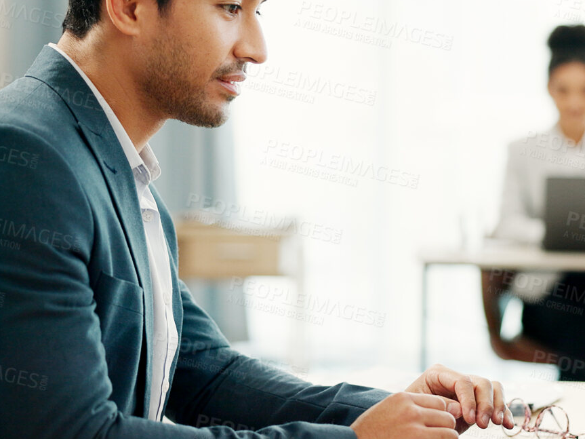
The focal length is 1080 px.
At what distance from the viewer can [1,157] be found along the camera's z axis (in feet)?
3.50

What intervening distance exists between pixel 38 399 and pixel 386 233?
13.3 feet

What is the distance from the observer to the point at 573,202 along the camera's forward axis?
3.33 metres

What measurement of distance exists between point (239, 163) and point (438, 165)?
92 cm

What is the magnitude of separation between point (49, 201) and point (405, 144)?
3.99 meters

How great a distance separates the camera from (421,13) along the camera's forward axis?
4.91 metres

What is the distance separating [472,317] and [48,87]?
156 inches

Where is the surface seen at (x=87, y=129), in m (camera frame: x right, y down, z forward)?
(-0.23, -0.10, 1.21)

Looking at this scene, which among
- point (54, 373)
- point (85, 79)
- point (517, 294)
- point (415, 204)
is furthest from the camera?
point (415, 204)

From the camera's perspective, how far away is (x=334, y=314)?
5.06 metres

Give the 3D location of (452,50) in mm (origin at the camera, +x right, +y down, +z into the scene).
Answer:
(729, -769, 4890)

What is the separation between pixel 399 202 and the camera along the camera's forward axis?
4.99 meters

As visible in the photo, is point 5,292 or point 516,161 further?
point 516,161

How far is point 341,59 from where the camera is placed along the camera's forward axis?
4.96m

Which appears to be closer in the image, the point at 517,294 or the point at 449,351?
the point at 517,294

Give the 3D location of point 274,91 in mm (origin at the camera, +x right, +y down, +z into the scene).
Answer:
(-80, -588, 4984)

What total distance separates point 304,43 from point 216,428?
13.2 ft

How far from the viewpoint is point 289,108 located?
5000 millimetres

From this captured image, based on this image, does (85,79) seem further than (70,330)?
Yes

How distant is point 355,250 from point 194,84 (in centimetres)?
376

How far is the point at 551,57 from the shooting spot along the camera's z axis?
379cm

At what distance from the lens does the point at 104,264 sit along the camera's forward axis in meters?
1.13

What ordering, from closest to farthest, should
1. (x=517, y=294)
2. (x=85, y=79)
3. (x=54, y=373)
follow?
(x=54, y=373), (x=85, y=79), (x=517, y=294)
